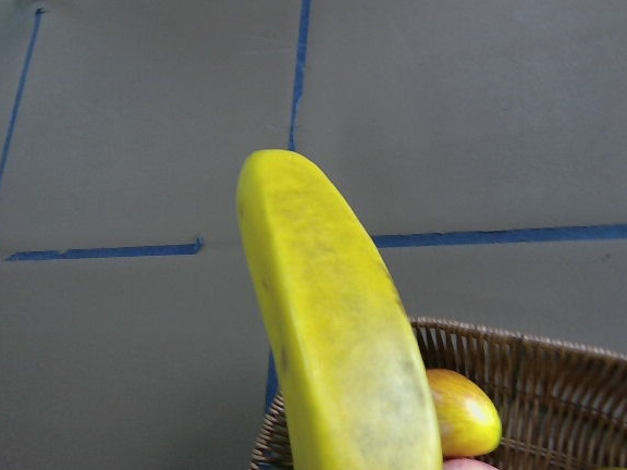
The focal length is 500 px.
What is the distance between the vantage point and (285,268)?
0.470 feet

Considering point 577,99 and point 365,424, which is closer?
point 365,424

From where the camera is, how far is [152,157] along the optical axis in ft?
1.73

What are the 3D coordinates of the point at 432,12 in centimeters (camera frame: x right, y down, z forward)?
(10.5, -19.7, 44.5)

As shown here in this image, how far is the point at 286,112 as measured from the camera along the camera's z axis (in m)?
0.48

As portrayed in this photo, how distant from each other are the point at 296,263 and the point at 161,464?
359 mm

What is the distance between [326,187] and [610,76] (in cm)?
31.0

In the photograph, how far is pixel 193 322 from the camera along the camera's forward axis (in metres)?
0.45

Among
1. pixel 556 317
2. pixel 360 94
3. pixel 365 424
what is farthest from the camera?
pixel 360 94

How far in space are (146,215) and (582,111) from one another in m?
0.40

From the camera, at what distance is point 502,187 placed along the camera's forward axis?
37.9 cm

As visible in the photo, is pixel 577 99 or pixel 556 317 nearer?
pixel 556 317

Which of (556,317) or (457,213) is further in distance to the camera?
(457,213)

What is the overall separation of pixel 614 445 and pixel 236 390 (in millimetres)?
272

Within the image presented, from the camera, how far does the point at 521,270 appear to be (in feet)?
1.17

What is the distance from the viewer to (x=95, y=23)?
63.0 cm

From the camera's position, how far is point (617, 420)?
299mm

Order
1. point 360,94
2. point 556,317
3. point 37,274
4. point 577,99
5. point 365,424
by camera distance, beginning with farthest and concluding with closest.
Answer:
point 37,274 → point 360,94 → point 577,99 → point 556,317 → point 365,424

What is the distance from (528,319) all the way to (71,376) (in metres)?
0.42

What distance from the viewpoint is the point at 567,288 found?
0.34m

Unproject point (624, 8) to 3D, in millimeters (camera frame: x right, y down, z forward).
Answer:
(237, -173, 381)

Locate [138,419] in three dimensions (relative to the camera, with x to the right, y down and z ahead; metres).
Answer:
(-0.155, 0.164, 0.446)

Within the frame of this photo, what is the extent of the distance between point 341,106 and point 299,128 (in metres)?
0.04
